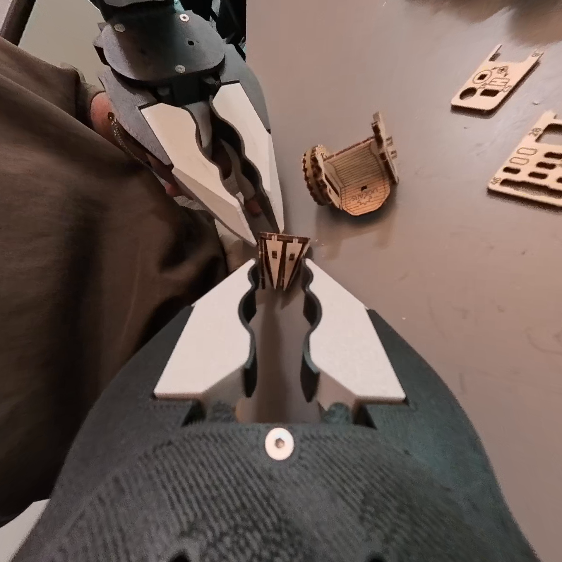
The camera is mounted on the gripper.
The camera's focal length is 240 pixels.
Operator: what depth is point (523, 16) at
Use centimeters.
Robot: Roughly 11.8 centimeters.
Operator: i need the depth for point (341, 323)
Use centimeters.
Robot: Roughly 8.6 centimeters.
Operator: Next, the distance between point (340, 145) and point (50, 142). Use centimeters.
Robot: Roughly 29.3 centimeters.
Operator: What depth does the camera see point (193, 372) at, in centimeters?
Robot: Roughly 6.9 centimeters.
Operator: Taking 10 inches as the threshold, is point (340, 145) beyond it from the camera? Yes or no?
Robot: No.
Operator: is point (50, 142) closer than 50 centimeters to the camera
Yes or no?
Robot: Yes.
